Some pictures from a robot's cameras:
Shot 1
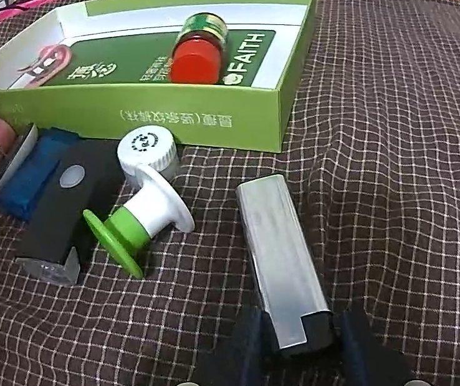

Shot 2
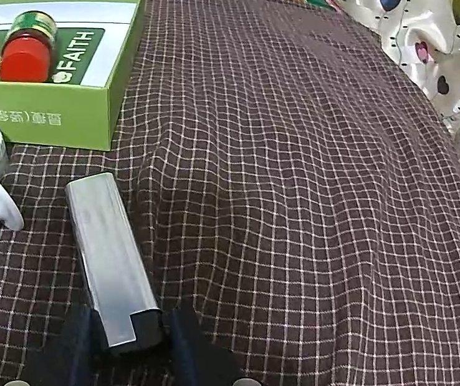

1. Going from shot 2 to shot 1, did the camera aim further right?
no
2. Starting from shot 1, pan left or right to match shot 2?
right
